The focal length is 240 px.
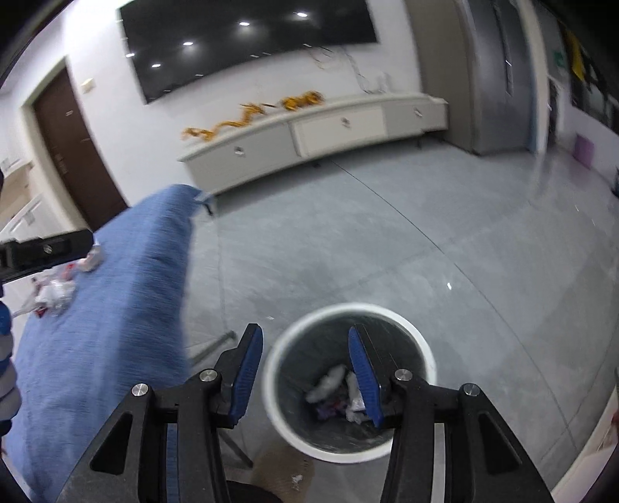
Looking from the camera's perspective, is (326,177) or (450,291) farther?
(326,177)

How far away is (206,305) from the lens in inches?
32.44

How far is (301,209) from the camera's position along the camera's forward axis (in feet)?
3.706

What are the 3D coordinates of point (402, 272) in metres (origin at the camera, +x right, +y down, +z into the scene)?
(0.314, 0.009, 0.736)

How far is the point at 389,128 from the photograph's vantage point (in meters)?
1.277

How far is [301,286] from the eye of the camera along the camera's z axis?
79.3cm

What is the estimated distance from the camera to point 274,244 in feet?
3.214

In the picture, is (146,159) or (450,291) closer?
(450,291)

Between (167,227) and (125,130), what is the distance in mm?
1450

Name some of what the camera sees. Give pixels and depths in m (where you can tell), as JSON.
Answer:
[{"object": "striped sleeve", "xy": [6, 368]}, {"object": "table leg", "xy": [215, 344], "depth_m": 0.554}, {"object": "dropped trash", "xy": [329, 385], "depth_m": 0.445}, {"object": "bin", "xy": [271, 391], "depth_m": 0.310}, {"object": "table trash", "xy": [58, 290]}]

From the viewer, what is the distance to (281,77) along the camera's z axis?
44.48 inches

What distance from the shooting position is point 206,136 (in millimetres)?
1144

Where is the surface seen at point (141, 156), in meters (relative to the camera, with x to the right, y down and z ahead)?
(-1.098, -0.750, 1.176)

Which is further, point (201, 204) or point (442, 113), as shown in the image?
point (442, 113)

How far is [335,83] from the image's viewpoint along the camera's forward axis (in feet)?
4.039

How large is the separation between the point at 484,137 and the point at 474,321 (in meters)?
1.424

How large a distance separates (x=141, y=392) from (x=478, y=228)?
42.43 inches

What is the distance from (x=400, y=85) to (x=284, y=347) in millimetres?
1947
